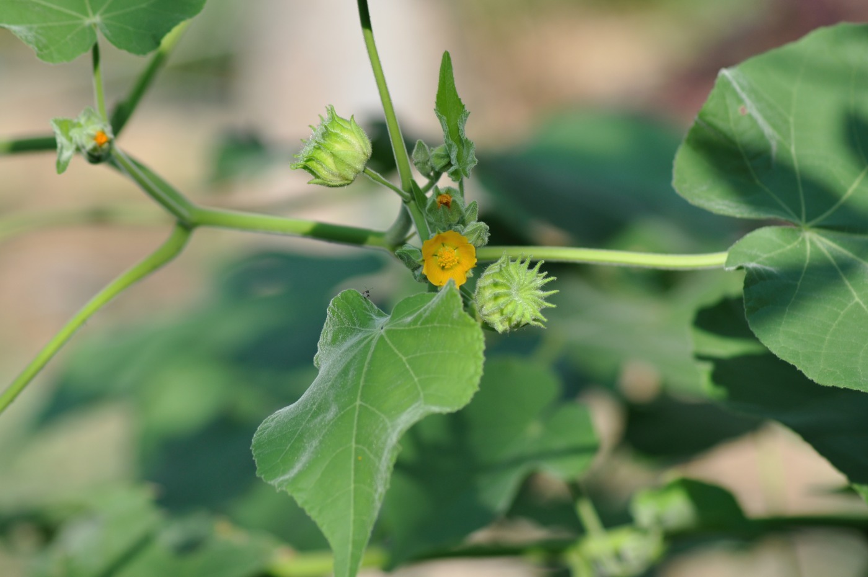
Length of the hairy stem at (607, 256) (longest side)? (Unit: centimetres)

6.3 centimetres

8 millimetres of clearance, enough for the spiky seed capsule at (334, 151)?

No

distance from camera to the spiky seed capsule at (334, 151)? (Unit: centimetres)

30.2 centimetres

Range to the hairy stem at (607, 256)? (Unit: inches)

12.2 inches

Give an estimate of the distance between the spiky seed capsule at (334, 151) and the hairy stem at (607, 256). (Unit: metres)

0.073 metres

